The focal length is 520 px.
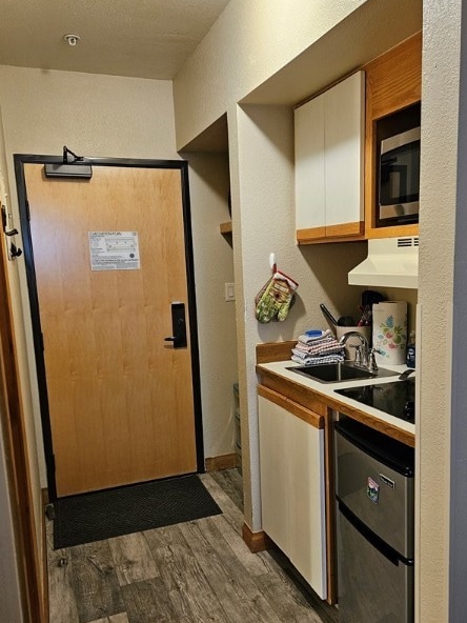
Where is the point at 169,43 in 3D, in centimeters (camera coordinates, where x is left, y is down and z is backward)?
(32, -137, -278)

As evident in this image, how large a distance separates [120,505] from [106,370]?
0.84 meters

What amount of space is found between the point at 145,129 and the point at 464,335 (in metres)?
2.65

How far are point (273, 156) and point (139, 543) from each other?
6.84 ft

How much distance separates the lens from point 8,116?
120 inches

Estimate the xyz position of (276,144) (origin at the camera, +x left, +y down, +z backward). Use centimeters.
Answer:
(-20, -78, -247)

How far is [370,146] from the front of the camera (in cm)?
196

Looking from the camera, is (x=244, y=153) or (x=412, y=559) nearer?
(x=412, y=559)

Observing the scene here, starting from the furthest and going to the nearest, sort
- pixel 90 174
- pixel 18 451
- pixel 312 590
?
1. pixel 90 174
2. pixel 312 590
3. pixel 18 451

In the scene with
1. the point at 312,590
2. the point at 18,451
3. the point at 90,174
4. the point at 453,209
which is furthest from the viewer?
the point at 90,174

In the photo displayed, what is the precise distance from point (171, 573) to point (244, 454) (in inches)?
26.0

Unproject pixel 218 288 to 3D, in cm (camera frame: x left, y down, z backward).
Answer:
(10, -15, -355)

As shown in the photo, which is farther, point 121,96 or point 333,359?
point 121,96

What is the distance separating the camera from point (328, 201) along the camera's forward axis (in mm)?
2228

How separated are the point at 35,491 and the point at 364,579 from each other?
143 cm

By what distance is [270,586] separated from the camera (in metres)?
2.23

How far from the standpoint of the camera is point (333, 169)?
2175 millimetres

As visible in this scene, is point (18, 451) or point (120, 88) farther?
point (120, 88)

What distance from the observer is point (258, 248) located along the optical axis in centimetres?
247

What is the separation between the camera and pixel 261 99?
2.36 metres

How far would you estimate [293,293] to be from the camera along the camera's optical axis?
252cm

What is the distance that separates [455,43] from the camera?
3.84 feet

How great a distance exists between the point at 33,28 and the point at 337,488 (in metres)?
2.48
